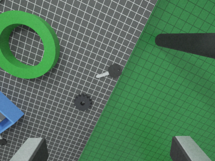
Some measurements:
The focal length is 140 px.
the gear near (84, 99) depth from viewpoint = 28.5 cm
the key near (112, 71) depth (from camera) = 27.3 cm
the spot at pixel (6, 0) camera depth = 23.4 cm
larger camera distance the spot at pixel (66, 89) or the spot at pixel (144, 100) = the spot at pixel (144, 100)
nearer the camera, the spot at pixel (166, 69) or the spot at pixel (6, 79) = the spot at pixel (6, 79)
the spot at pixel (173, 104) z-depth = 117.3 cm
